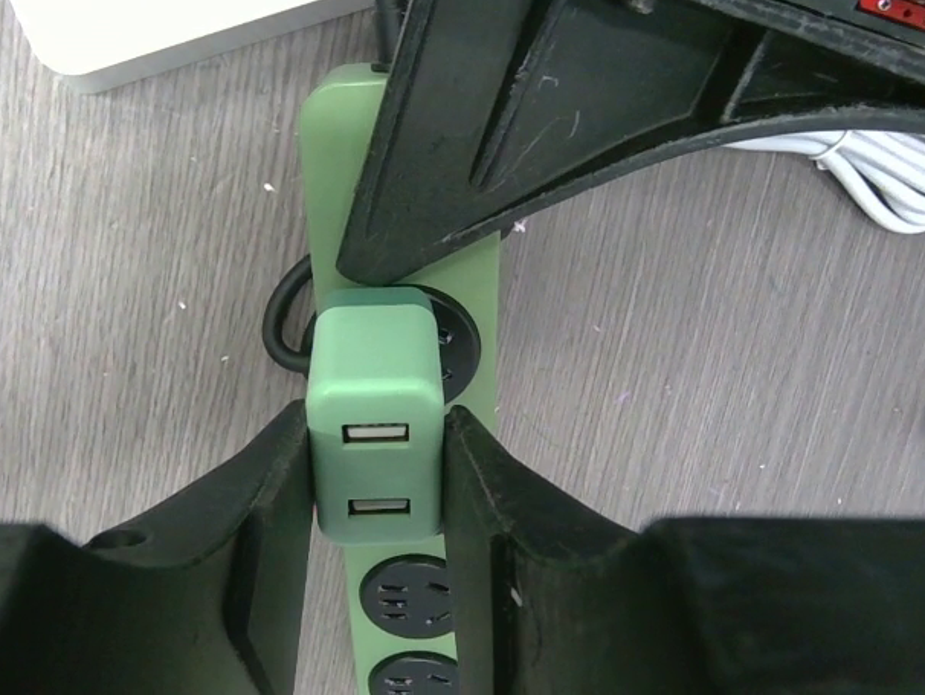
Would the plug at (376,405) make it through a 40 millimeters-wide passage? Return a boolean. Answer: True
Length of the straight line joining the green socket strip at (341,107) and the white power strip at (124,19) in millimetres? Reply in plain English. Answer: From the green socket strip at (341,107) to the white power strip at (124,19) it is 77 millimeters.
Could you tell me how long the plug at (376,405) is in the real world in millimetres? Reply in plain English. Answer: In real life, the plug at (376,405) is about 57 millimeters long.
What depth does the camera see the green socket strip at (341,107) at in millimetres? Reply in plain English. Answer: Judging by eye, the green socket strip at (341,107) is 143 millimeters from the camera.
